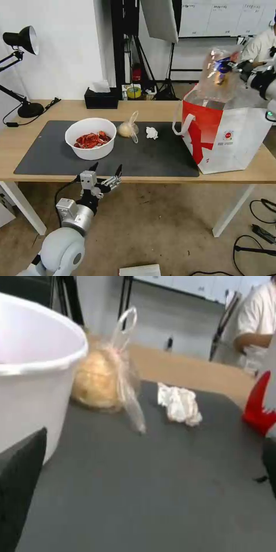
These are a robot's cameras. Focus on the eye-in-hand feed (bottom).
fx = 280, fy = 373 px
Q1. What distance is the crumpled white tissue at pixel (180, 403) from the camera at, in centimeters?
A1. Approximately 44.0 cm.

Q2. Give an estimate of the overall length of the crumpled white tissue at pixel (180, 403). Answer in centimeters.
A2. close to 6.5 cm

